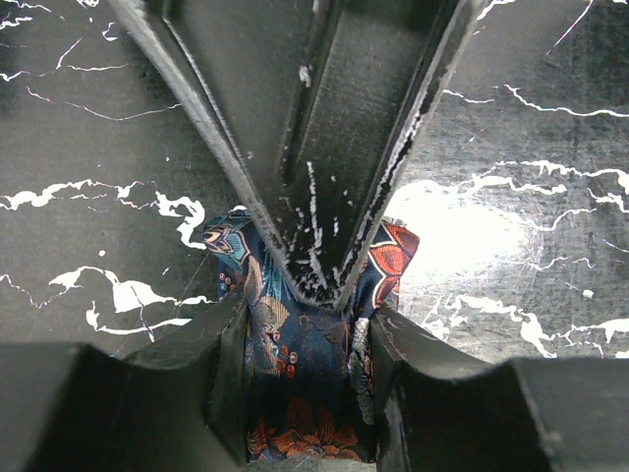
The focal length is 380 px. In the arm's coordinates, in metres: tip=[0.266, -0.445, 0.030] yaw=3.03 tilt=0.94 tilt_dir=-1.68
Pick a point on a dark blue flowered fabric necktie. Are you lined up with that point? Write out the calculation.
Dark blue flowered fabric necktie: pixel (309, 381)
Going straight down, the gripper lands at: (311, 289)
Error right in the picture ≈ 0.000 m
Error up in the picture ≈ -0.025 m
Picture right, in the arm's axes = (cos(yaw), sin(yaw)) = (cos(3.03), sin(3.03)) = (-0.994, 0.111)
Picture up, in the arm's axes = (-sin(yaw), cos(yaw)) = (-0.111, -0.994)
Move = error right × picture right + error up × picture up = 0.000 × (-0.994, 0.111) + (-0.025) × (-0.111, -0.994) = (0.003, 0.025) m
New position = tip + move = (0.266, -0.445) + (0.003, 0.025) = (0.269, -0.420) m
Length of the move = √(0.003² + 0.025²) = 0.025 m
Lined up (within 0.02 m)? 0.025 ≥ 0.02, so no
